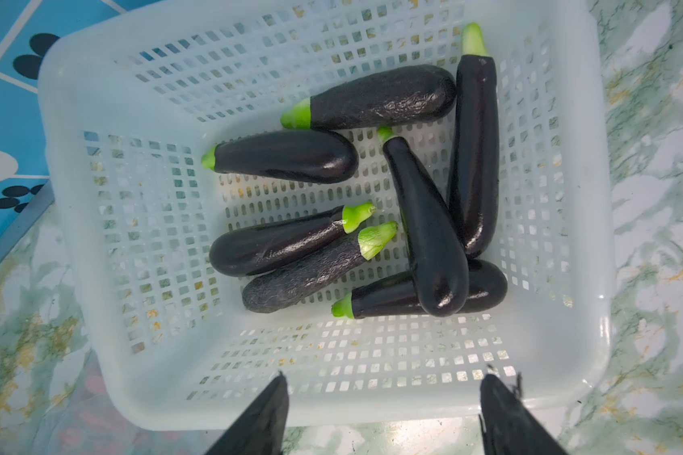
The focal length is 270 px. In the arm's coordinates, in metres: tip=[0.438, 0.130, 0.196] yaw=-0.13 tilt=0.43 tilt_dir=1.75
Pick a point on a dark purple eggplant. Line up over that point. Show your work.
Dark purple eggplant: at (473, 180)
Spot straight below the gripper: (400, 292)
Offset right in the image ≈ 0.055 m
Offset up in the image ≈ 0.086 m
Image right, in the arm's axes = (cos(yaw), sin(yaw)) = (cos(-0.13), sin(-0.13)) = (0.992, -0.130)
Image up, in the arm's axes = (-sin(yaw), cos(yaw)) = (0.130, 0.992)
Move = offset right × image right + offset up × image up = 0.055 × (0.992, -0.130) + 0.086 × (0.130, 0.992) = (0.066, 0.078) m
New position = tip + move = (0.438, 0.130) + (0.066, 0.078) = (0.504, 0.208) m
Length of the move = √(0.066² + 0.078²) = 0.102 m
Lined up before moving (within 0.02 m)? 0.102 ≥ 0.02, so no
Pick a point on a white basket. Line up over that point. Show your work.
White basket: at (188, 74)
Spot straight below the gripper: (400, 292)
Offset right in the image ≈ -0.163 m
Offset up in the image ≈ 0.159 m
Image right, in the arm's axes = (cos(yaw), sin(yaw)) = (cos(-0.13), sin(-0.13)) = (0.992, -0.130)
Image up, in the arm's axes = (-sin(yaw), cos(yaw)) = (0.130, 0.992)
Move = offset right × image right + offset up × image up = -0.163 × (0.992, -0.130) + 0.159 × (0.130, 0.992) = (-0.141, 0.179) m
New position = tip + move = (0.438, 0.130) + (-0.141, 0.179) = (0.297, 0.309) m
Length of the move = √((-0.141)² + 0.179²) = 0.228 m
Lined up before moving (within 0.02 m)? 0.228 ≥ 0.02, so no
